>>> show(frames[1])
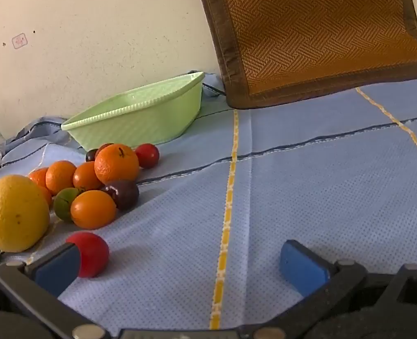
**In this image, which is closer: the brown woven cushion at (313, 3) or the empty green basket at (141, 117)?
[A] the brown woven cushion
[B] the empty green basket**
B

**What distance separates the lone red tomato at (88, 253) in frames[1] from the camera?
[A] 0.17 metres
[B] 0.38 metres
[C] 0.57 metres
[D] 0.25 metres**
A

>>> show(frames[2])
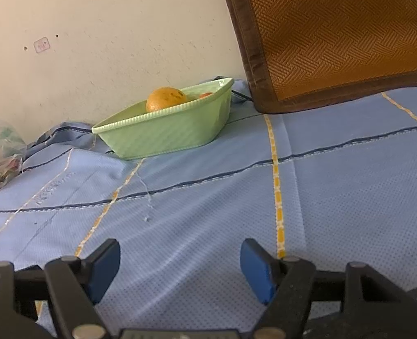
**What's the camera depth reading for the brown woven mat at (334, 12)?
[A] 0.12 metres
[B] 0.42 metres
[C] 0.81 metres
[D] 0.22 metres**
B

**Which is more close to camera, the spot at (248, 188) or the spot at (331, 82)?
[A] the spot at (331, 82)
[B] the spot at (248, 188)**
B

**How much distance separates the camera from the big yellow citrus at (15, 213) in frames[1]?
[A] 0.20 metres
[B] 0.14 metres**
A

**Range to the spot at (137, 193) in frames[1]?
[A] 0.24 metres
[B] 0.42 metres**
A

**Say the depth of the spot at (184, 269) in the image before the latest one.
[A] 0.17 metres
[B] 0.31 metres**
A

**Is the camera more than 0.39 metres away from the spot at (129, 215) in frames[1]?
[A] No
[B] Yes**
A

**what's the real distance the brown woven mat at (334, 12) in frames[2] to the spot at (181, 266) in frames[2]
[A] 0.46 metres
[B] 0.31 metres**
A

